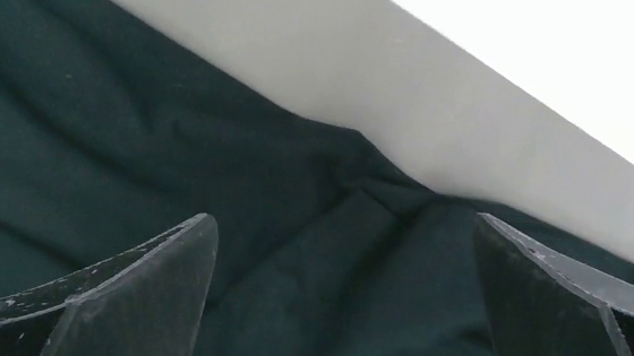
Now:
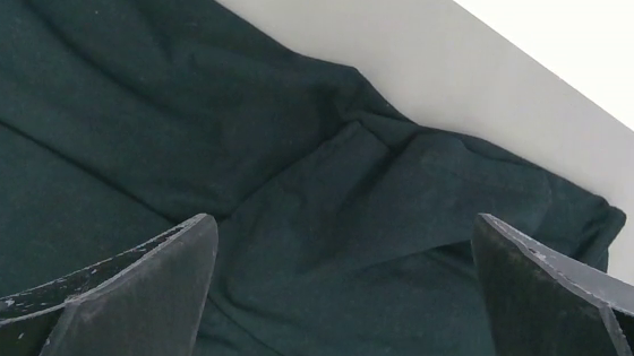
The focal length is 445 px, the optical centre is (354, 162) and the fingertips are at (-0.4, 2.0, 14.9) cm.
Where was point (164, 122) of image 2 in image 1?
[144, 198]
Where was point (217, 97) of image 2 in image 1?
[204, 168]
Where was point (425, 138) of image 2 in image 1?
[440, 207]
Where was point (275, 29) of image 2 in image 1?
[269, 89]
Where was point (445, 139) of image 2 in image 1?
[464, 208]
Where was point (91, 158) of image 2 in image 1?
[58, 240]
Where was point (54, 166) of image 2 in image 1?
[15, 251]
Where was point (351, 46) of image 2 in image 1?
[353, 107]
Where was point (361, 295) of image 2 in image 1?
out of view
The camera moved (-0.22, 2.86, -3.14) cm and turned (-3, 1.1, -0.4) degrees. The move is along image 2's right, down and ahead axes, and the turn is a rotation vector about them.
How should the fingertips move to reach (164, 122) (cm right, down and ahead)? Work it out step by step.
Match in image 1: (144, 198)
Lens distortion: small
Without the rotation = (144, 198) rotated by (3, -1.1, 0.4) degrees = (134, 173)
Disparity in y = 173 − 122 = 51 px
Pixels from centre = 173 − 162 = 11 px
Depth = (focal length × move down − pixels from centre × move ahead) ÷ disparity = (445 × 2.86 − 11 × (-3.14)) ÷ 51 = (1272.7 − (-34.54)) ÷ 51 = 1307.24 ÷ 51 = 25.6 cm
Right of the camera = (x − centre x) × depth ÷ focal length = (164 − 354) × 25.6 ÷ 445 = -10.9 cm
Down from the camera = (y − centre y) × depth ÷ focal length = (122 − 162) × 25.6 ÷ 445 = -2.3 cm
From the fingertips = (right, down, depth) − fingertips = (-10.9, -2.3, 25.6) − (-0.4, 2.0, 14.9) = (-10.5, -4.3, 10.7) cm
Would closing now pinch that exact spot? no
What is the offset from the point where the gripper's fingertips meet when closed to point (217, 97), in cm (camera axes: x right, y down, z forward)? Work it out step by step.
Match in image 1: (204, 168)
Lens distortion: small
Without the rotation = (204, 168) rotated by (3, -1.1, 0.4) degrees = (194, 144)
Disparity in y = 144 − 97 = 47 px
Pixels from centre = 144 − 162 = -18 px
Depth = (focal length × move down − pixels from centre × move ahead) ÷ disparity = (445 × 2.86 − (-18) × (-3.14)) ÷ 47 = (1272.7 − 56.52) ÷ 47 = 1216.18 ÷ 47 = 25.9 cm
Right of the camera = (x − centre x) × depth ÷ focal length = (217 − 354) × 25.9 ÷ 445 = -8.0 cm
Down from the camera = (y − centre y) × depth ÷ focal length = (97 − 162) × 25.9 ÷ 445 = -3.8 cm
From the fingertips = (right, down, depth) − fingertips = (-8.0, -3.8, 25.9) − (-0.4, 2.0, 14.9) = (-7.6, -5.8, 11.0) cm
Would closing now pinch that exact spot? no
